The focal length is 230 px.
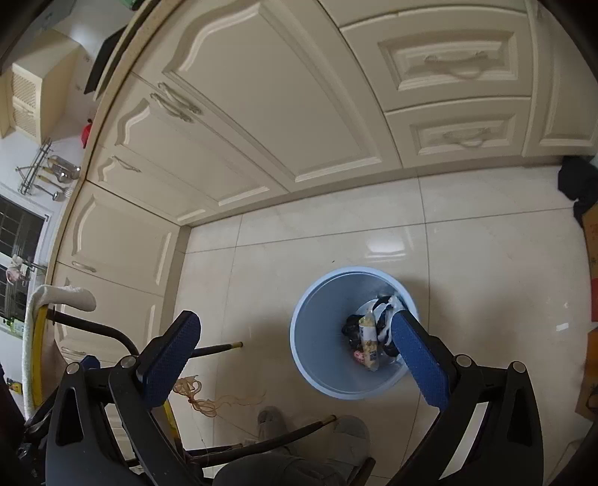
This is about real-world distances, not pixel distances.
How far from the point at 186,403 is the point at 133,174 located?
112.9 centimetres

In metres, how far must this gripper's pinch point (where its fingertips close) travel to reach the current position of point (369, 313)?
0.446

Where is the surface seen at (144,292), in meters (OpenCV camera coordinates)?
(-0.804, 0.254, 1.044)

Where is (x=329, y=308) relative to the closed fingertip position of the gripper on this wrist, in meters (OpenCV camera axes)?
(0.085, 0.114, 0.398)

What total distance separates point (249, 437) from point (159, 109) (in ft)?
3.796

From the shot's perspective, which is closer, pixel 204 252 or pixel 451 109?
pixel 451 109

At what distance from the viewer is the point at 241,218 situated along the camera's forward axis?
3.521 ft

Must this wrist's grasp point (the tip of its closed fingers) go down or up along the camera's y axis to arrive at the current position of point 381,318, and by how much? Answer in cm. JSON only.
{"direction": "down", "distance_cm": 14.5}

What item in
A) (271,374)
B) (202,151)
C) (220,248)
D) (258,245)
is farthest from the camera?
(220,248)

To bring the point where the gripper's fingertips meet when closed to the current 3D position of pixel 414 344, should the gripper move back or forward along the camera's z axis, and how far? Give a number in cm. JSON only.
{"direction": "back", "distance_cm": 4.5}

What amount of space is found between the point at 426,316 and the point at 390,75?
589 millimetres

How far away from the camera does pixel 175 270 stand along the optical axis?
4.040 feet

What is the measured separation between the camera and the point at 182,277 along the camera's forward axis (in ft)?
4.024

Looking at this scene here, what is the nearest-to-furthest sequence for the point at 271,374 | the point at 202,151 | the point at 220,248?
the point at 202,151 → the point at 271,374 → the point at 220,248

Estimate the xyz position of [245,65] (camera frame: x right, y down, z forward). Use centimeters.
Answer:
(-9.6, -36.1, 35.3)

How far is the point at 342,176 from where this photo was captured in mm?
697

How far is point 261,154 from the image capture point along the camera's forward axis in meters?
0.640

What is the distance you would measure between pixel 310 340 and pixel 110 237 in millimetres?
1076

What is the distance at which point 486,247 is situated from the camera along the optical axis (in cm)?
48.2

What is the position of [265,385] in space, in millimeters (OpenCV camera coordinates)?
(-102, 510, 726)

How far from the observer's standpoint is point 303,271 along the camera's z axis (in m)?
0.803

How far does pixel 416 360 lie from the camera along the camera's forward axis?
0.080m

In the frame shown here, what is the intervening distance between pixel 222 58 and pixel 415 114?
0.435 metres

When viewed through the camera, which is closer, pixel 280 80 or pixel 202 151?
pixel 280 80

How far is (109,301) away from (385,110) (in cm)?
134.1

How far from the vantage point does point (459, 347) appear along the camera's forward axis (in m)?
0.447

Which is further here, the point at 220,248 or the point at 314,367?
the point at 220,248
